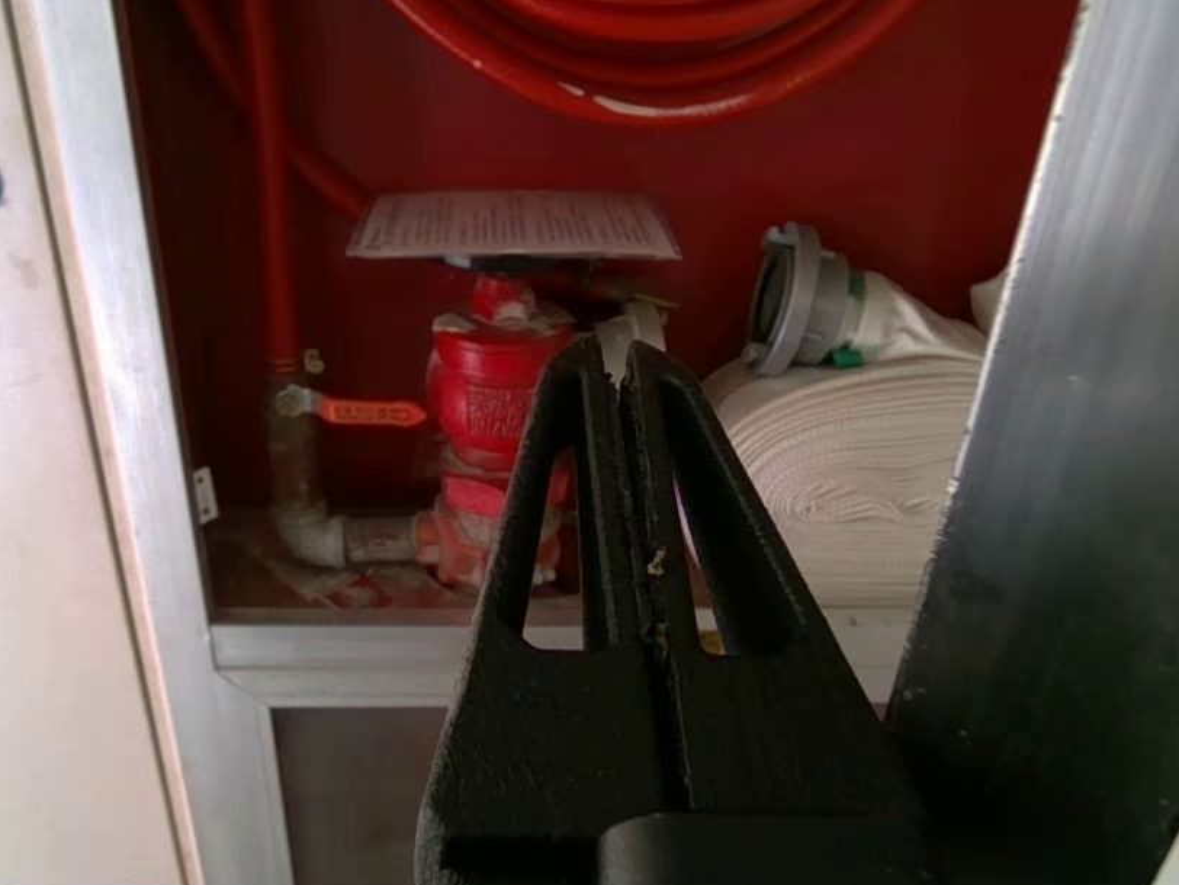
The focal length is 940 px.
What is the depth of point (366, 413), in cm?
62.6
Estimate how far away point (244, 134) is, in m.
0.604
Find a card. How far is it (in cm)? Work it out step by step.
Location: (516, 225)
Opposite edges: (360, 224), (667, 225)
Size in the image = √((667 − 360)² + (225 − 224)²) = 307 px
Physical size ≈ 19.4 cm
Depth = focal length × physical size / size in the image = 940 × 19.4 / 307 = 59.4 cm
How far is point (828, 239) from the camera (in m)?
0.698
